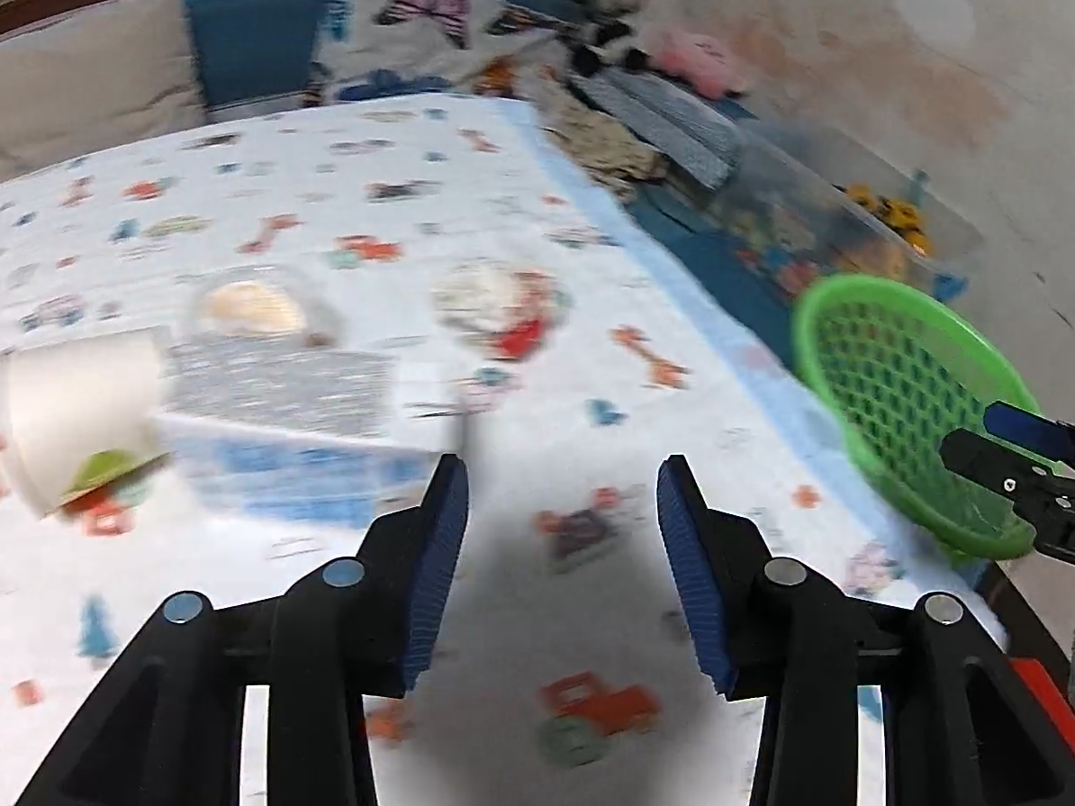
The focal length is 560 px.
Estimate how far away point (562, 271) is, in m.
0.362
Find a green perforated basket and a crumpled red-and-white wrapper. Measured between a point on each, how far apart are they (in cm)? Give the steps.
Green perforated basket: pixel (903, 403), depth ≈ 47.1 cm
Crumpled red-and-white wrapper: pixel (502, 308), depth ≈ 26.0 cm
Gap in the image plane ≈ 37.7 cm
Depth gap = 47.1 - 26.0 = 21.1 cm
Total distance = sqrt(gap in the image plane^2 + depth gap^2) = sqrt(37.7^2 + 21.1^2) = 43.2 cm
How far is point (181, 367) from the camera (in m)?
0.165
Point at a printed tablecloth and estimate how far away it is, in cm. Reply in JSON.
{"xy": [291, 222], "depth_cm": 35.0}
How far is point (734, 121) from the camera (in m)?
1.054
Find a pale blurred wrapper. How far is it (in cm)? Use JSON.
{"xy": [250, 308], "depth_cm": 25.0}
